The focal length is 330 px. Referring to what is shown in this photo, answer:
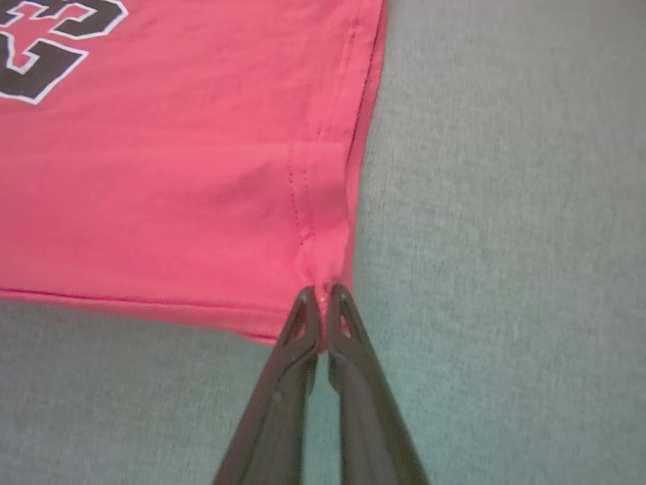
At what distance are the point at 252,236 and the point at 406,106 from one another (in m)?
0.132

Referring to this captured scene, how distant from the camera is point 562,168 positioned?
21.2 centimetres

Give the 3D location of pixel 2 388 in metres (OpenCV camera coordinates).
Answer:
(-0.159, 0.072, 0.151)

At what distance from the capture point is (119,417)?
15.1 centimetres

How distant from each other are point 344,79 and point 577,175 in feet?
0.516

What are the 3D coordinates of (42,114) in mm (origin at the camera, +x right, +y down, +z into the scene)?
(-160, -73, 187)

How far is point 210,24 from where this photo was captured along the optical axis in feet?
0.723

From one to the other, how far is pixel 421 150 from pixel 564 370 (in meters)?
0.145

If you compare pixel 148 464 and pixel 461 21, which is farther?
pixel 461 21

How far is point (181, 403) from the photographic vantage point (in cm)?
15.4

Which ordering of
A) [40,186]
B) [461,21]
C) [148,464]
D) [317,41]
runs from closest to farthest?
[148,464]
[40,186]
[317,41]
[461,21]

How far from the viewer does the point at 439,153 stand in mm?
206

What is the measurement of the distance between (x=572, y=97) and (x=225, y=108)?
23.8 centimetres

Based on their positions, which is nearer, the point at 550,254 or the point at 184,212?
the point at 184,212

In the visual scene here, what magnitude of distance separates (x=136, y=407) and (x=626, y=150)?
1.107 ft

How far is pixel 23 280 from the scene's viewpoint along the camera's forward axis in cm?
15.9

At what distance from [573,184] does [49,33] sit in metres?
0.343

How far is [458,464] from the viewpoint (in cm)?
15.1

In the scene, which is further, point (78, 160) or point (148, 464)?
point (78, 160)

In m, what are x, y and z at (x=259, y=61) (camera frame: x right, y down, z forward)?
(-0.038, -0.108, 0.206)

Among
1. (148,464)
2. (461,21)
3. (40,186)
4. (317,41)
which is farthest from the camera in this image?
(461,21)

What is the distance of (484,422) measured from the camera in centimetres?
15.7

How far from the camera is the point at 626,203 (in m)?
0.208
